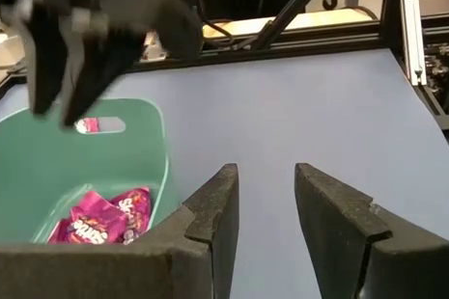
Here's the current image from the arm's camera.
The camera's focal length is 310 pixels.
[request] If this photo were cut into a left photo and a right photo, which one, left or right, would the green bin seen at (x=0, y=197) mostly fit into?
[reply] Left
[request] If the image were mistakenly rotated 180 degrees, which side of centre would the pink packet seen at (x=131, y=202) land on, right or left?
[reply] Right
